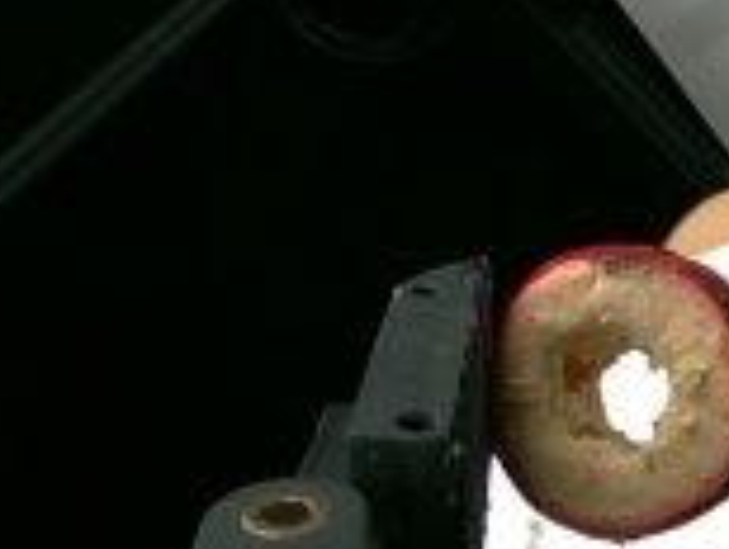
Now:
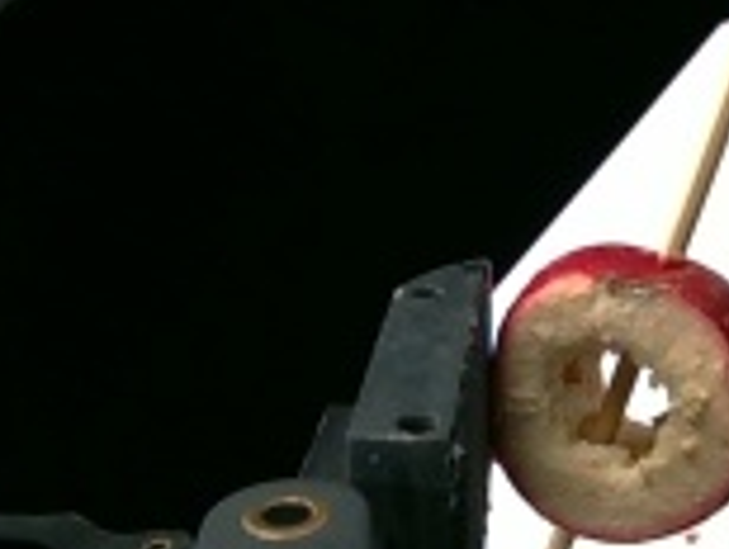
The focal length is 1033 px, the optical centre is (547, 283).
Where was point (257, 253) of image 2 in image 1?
[166, 518]
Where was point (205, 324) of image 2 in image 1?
out of view
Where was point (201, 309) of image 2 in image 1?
out of view
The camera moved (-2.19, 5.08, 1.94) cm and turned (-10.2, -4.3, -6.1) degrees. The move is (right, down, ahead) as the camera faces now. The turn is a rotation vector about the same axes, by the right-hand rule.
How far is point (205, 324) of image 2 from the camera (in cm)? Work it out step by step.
Same point in image 1: out of view, so can't triangulate
Depth by eye ≈ 126.3 cm
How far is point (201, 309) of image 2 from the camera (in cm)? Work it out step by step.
Same point in image 1: out of view, so can't triangulate
Depth by eye ≈ 125.9 cm
